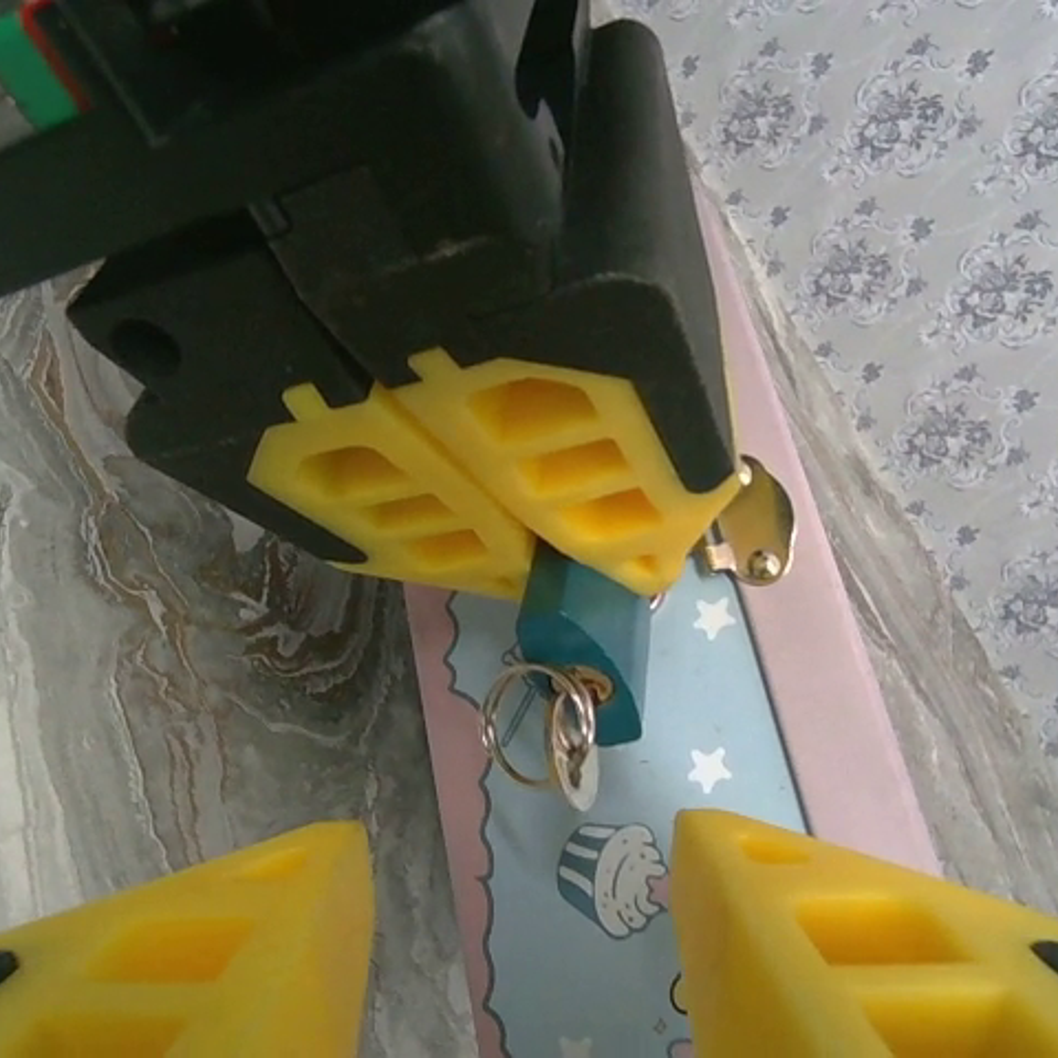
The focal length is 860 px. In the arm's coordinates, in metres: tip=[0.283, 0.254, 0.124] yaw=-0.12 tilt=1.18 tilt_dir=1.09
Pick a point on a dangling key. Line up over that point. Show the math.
Dangling key: pixel (574, 770)
Spot straight below the gripper: (154, 971)
Error right in the image ≈ 0.012 m
Error up in the image ≈ 0.012 m
Image right, in the arm's axes = (cos(yaw), sin(yaw)) = (cos(-0.12), sin(-0.12)) = (0.993, -0.120)
Image up, in the arm's axes = (-sin(yaw), cos(yaw)) = (0.120, 0.993)
Move = error right × image right + error up × image up = 0.012 × (0.993, -0.120) + 0.012 × (0.120, 0.993) = (0.013, 0.010) m
Goal = tip + move = (0.283, 0.254) + (0.013, 0.010) = (0.296, 0.264) m
Distance to move = √(0.013² + 0.010²) = 0.016 m
Lined up before moving (within 0.02 m)? 0.016 < 0.02, so yes
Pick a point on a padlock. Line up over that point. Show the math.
Padlock: pixel (585, 653)
Spot straight below the gripper: (154, 971)
Error right in the image ≈ 0.007 m
Error up in the image ≈ 0.024 m
Image right, in the arm's axes = (cos(yaw), sin(yaw)) = (cos(-0.12), sin(-0.12)) = (0.993, -0.120)
Image up, in the arm's axes = (-sin(yaw), cos(yaw)) = (0.120, 0.993)
Move = error right × image right + error up × image up = 0.007 × (0.993, -0.120) + 0.024 × (0.120, 0.993) = (0.010, 0.023) m
Goal = tip + move = (0.283, 0.254) + (0.010, 0.023) = (0.293, 0.277) m
Distance to move = √(0.010² + 0.023²) = 0.025 m
Lined up before moving (within 0.02 m)? 0.025 ≥ 0.02, so no
